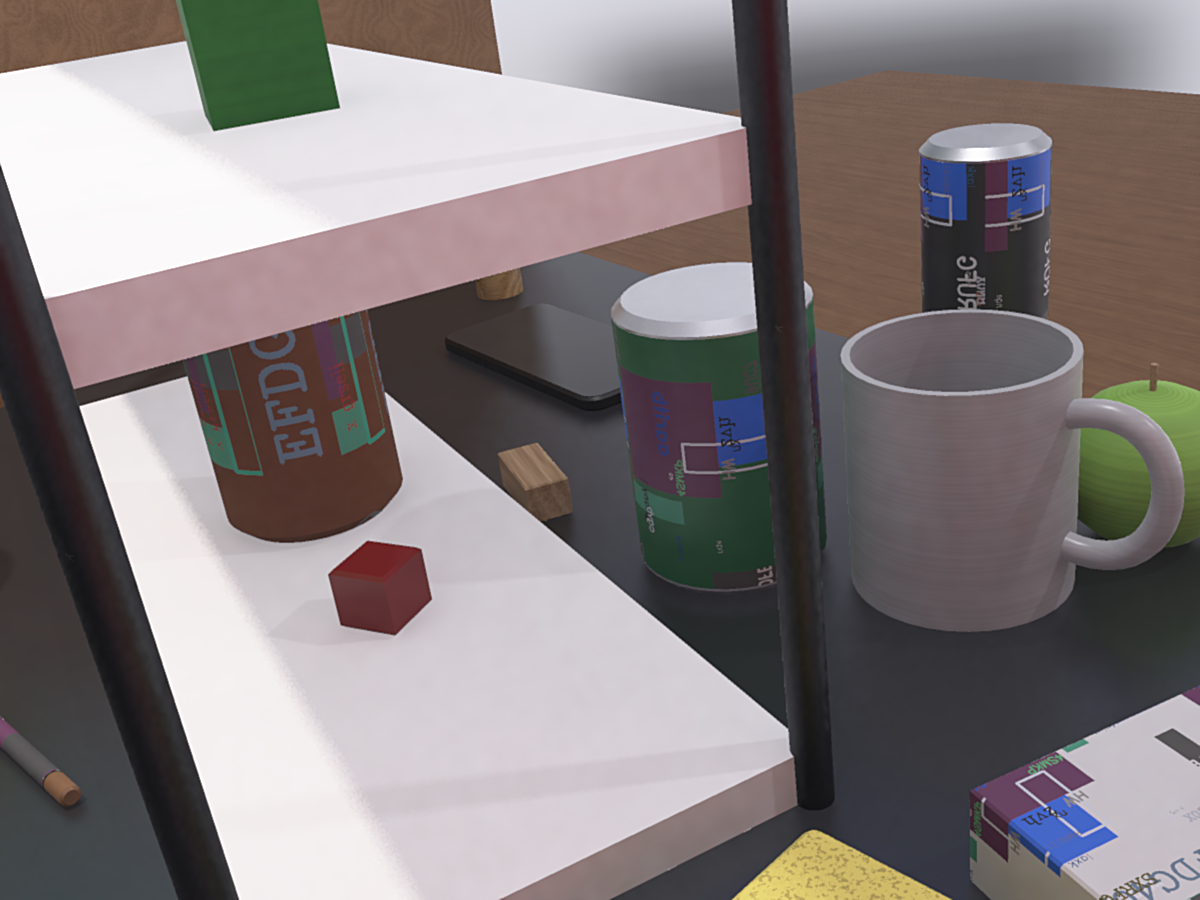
Question: Based on this photo, what's the distance between the mug seen at (981,469) and the can seen at (702,427)?
Answer: roughly 9.6 cm

Question: Does the camera see the can seen at (702,427) at a greater distance than the spot at pixel (214,81)? (yes/no)
Answer: yes

Question: Tell me the distance from the viewpoint to the mug seen at (981,469).
Answer: roughly 41.2 cm

Question: Between the block seen at (380,587) and the spot at pixel (479,138), how far is it?
Answer: roughly 18.2 cm

Question: Which of the spot at pixel (967,517) and the spot at pixel (735,819) is at the front, depth-wise?
Answer: the spot at pixel (735,819)

Question: I need to know: is the block seen at (380,587) nearer the camera than the spot at pixel (448,829) is? (yes/no)
Answer: no

Question: How far away does the spot at pixel (978,89) sit from the point where this was shot?
Answer: roughly 572.9 cm

